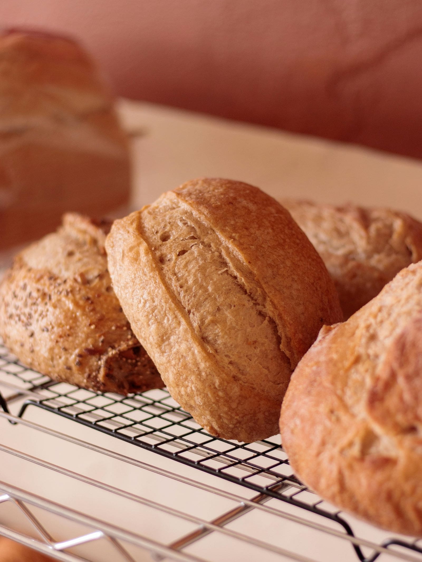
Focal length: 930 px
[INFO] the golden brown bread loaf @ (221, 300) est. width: 4.5 inches
